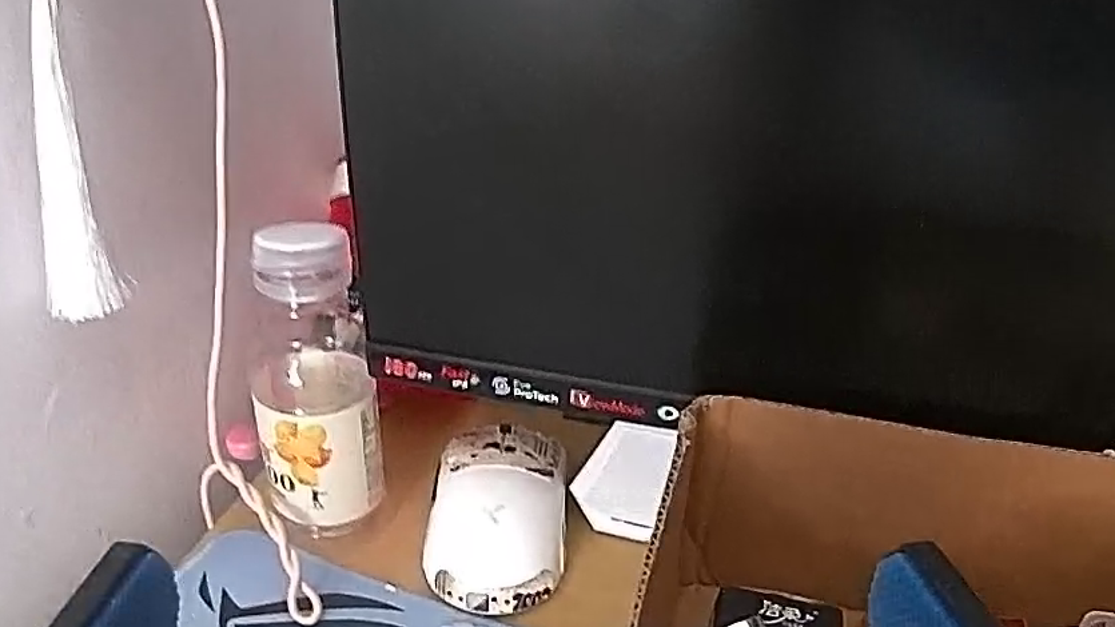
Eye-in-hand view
Query: Camera distance of the cardboard box near x=777, y=496? Use a full sentence.
Result: The range from the camera to the cardboard box near x=777, y=496 is 30.8 cm.
Query: The white mouse near x=496, y=532 — how wide is it in reality? Use a full sentence.
Result: In reality, the white mouse near x=496, y=532 is 6.0 cm wide.
